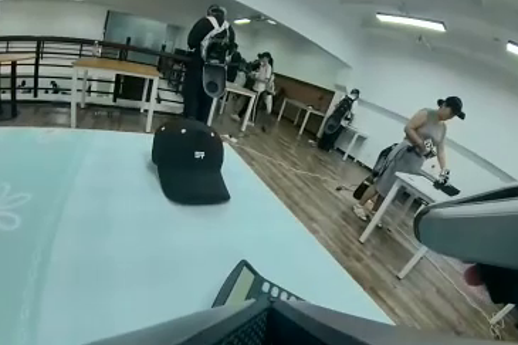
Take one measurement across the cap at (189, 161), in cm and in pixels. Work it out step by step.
Actual size ≈ 15.9 cm
Edges: (154, 166), (223, 158)
Apparent size = √((223 - 154)² + (166 - 158)²) = 69 px
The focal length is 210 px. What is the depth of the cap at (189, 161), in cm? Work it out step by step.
Depth = focal length · actual size / apparent size = 210 · 15.9 / 69 = 48.4 cm
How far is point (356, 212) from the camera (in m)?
2.521
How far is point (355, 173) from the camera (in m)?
4.199
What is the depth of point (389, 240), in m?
2.256
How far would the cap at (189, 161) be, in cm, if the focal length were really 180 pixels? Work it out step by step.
Depth = focal length · actual size / apparent size = 180 · 15.9 / 69 = 41.5 cm
